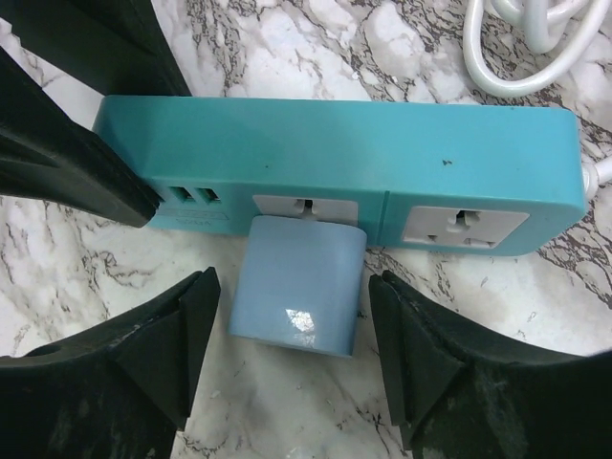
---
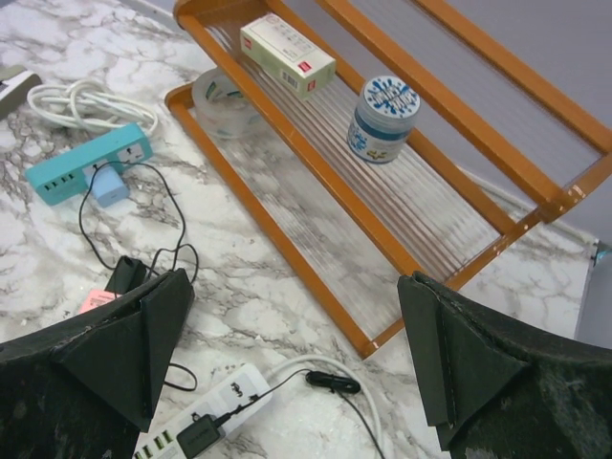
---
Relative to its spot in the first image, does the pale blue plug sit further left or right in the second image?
left
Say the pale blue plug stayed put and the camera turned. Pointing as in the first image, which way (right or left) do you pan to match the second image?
right
